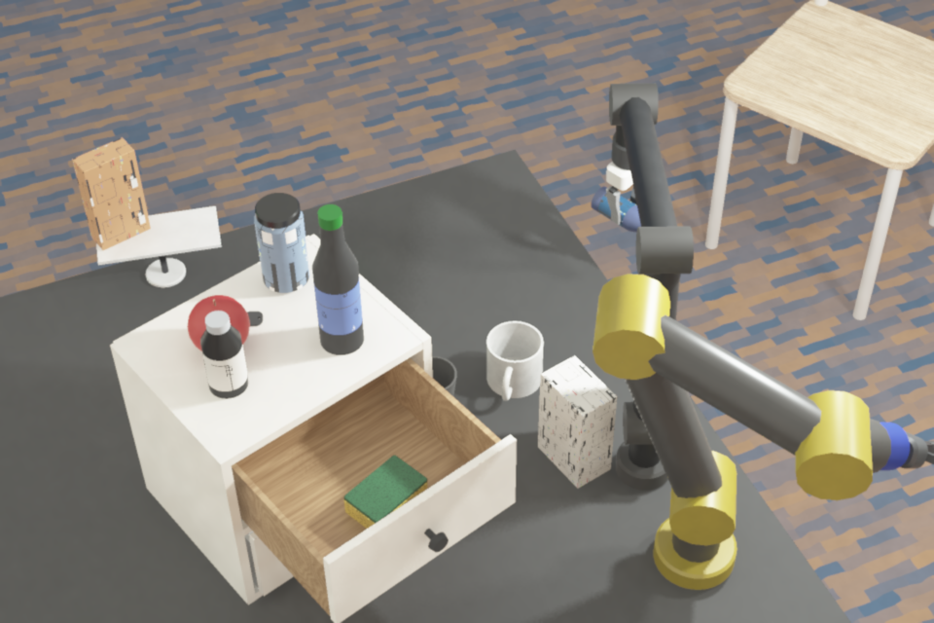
camera depth of the bottle at (224, 356) = 2.0 m.
the sponge at (384, 492) / the bottle at (224, 356) distance = 0.3 m.
point-to-point distance the mug at (515, 359)–the spot at pixel (59, 494) = 0.7 m.
the mug at (515, 359) distance from viewpoint = 2.5 m.
measured depth of the sponge at (384, 492) = 2.0 m.
deeper of the box at (576, 421) and the spot at pixel (1, 23) = The spot at pixel (1, 23).
